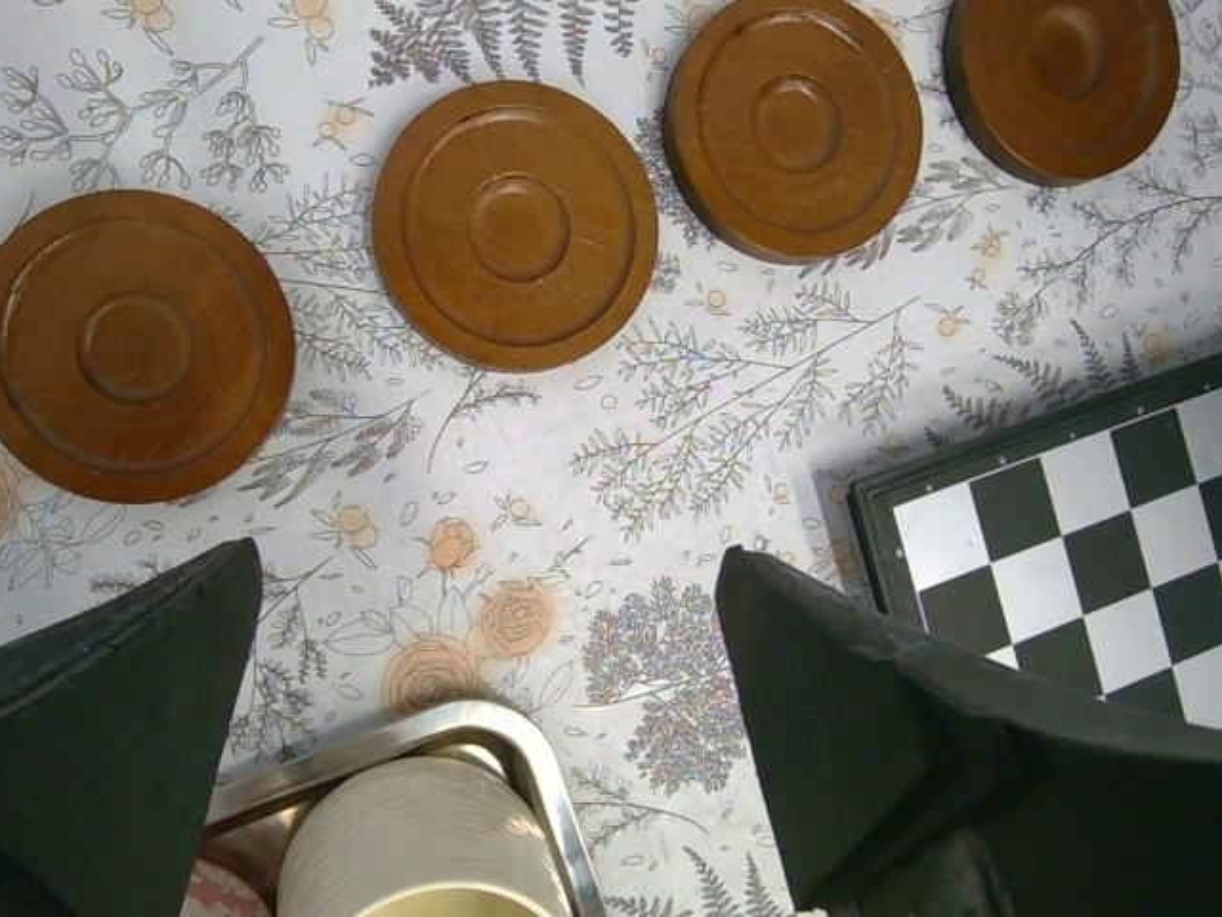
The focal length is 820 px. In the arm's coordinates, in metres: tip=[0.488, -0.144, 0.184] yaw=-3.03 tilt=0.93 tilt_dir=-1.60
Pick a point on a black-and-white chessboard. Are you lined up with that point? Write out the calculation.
Black-and-white chessboard: at (1140, 537)
Spot straight below the gripper: (413, 533)
Offset right in the image ≈ 0.308 m
Offset up in the image ≈ -0.003 m
Image right, in the arm's axes = (cos(yaw), sin(yaw)) = (cos(-3.03), sin(-3.03)) = (-0.994, -0.111)
Image up, in the arm's axes = (-sin(yaw), cos(yaw)) = (0.111, -0.994)
Move = offset right × image right + offset up × image up = 0.308 × (-0.994, -0.111) + (-0.003) × (0.111, -0.994) = (-0.306, -0.031) m
Goal = tip + move = (0.488, -0.144) + (-0.306, -0.031) = (0.182, -0.175) m
Length of the move = √((-0.306)² + (-0.031)²) = 0.308 m
Lined up (within 0.02 m)? 0.308 ≥ 0.02, so no
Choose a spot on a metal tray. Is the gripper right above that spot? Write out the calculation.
Metal tray: at (537, 755)
Spot straight below the gripper: (413, 533)
Offset right in the image ≈ 0.047 m
Offset up in the image ≈ -0.084 m
Image right, in the arm's axes = (cos(yaw), sin(yaw)) = (cos(-3.03), sin(-3.03)) = (-0.994, -0.111)
Image up, in the arm's axes = (-sin(yaw), cos(yaw)) = (0.111, -0.994)
Move = offset right × image right + offset up × image up = 0.047 × (-0.994, -0.111) + (-0.084) × (0.111, -0.994) = (-0.056, 0.078) m
Goal = tip + move = (0.488, -0.144) + (-0.056, 0.078) = (0.432, -0.066) m
Length of the move = √((-0.056)² + 0.078²) = 0.096 m
Lined up (within 0.02 m)? 0.096 ≥ 0.02, so no
